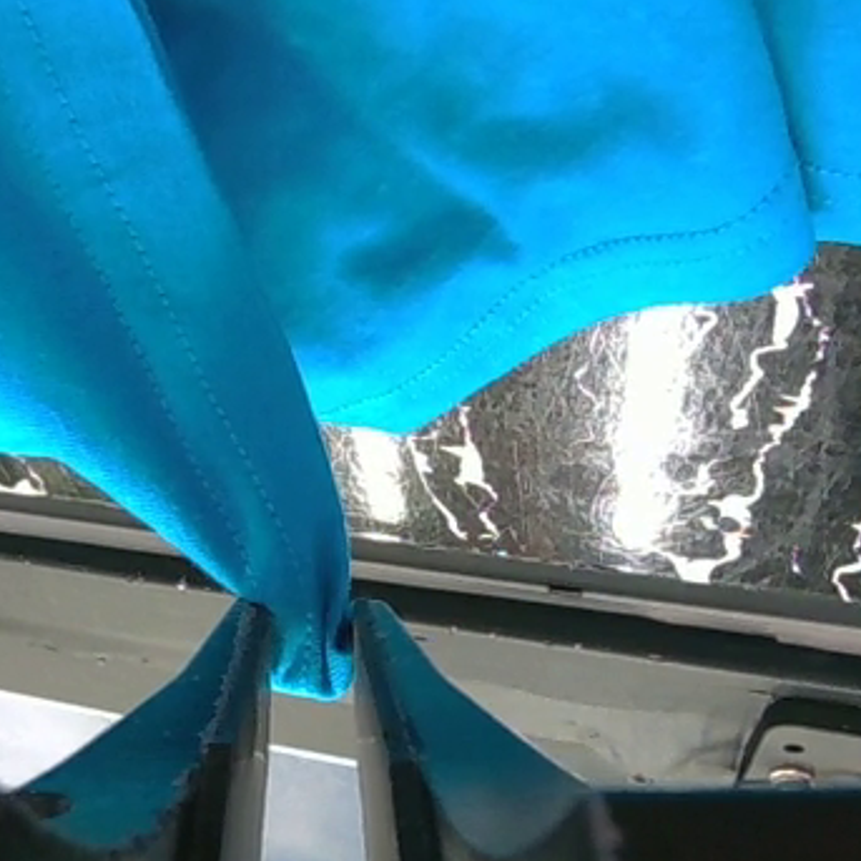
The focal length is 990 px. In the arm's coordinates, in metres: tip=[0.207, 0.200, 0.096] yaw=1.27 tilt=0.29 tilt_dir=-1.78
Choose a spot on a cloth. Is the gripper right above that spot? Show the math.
Cloth: at (119, 179)
Spot straight below the gripper: (309, 620)
Error right in the picture ~ -0.035 m
Error up in the picture ~ 0.050 m
Picture right, in the arm's axes = (cos(yaw), sin(yaw)) = (cos(1.27), sin(1.27)) = (0.296, 0.955)
Picture up, in the arm's axes = (-sin(yaw), cos(yaw)) = (-0.955, 0.296)
Move = error right * picture right + error up * picture up = -0.035 * (0.296, 0.955) + 0.050 * (-0.955, 0.296) = (-0.058, -0.019) m
Goal = tip + move = (0.207, 0.200) + (-0.058, -0.019) = (0.149, 0.181) m
Length of the move = sqrt((-0.058)**2 + (-0.019)**2) = 0.061 m
Lined up (within 0.02 m)? 0.061 >= 0.02, so no
